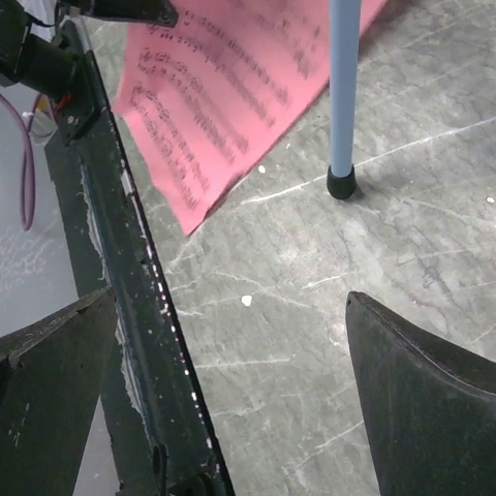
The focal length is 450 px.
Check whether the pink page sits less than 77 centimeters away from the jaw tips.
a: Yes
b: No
a: Yes
